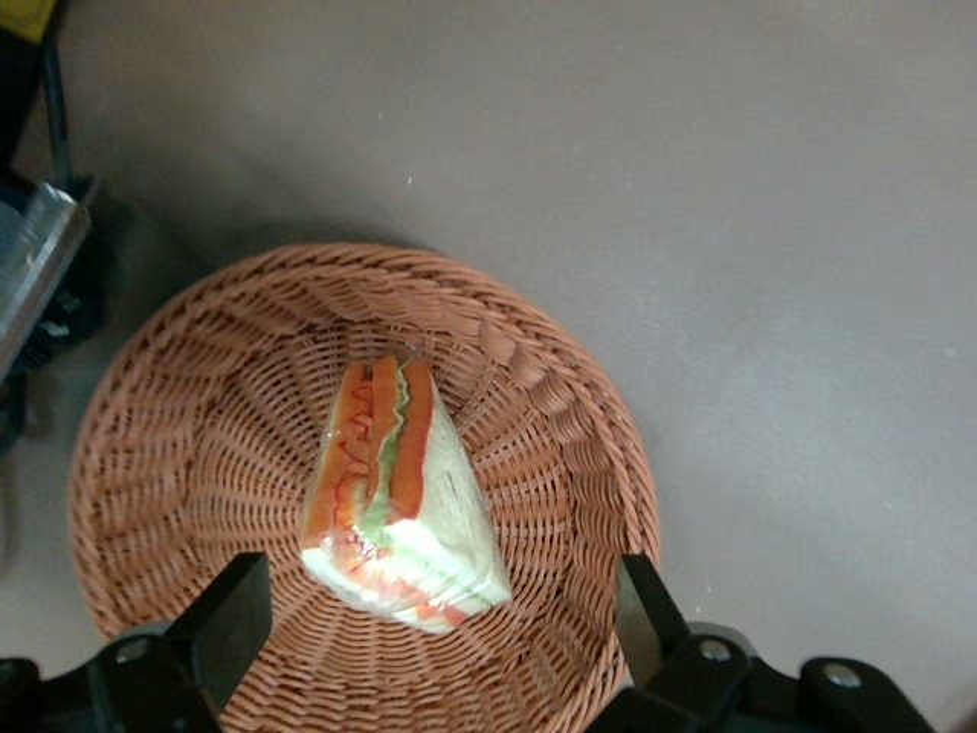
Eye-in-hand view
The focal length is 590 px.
left/right shift for the basket at (183, 428) (meters; positive means right) ... -0.15
the basket at (183, 428) offset from the jaw tips along pointing direction (meters) ... 0.16
